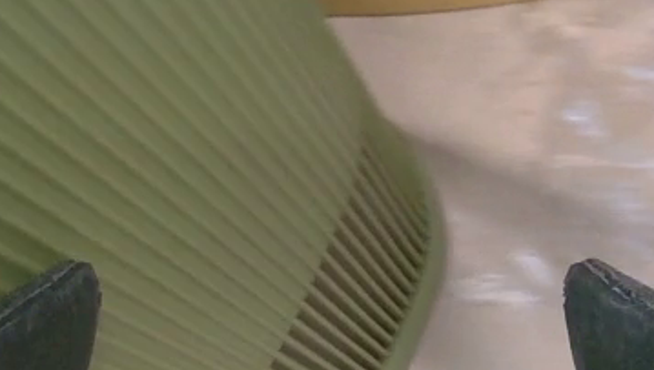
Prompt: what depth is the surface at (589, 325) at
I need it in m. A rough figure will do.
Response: 0.13 m

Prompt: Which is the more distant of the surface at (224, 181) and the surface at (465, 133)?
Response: the surface at (465, 133)

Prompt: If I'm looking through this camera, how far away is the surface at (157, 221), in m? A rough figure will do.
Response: 0.17 m

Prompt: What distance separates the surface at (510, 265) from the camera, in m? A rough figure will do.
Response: 0.33 m

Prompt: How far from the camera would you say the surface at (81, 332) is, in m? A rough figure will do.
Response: 0.14 m

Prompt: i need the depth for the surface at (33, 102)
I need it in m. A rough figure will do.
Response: 0.14 m

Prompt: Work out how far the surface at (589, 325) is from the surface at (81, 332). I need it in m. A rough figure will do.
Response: 0.09 m

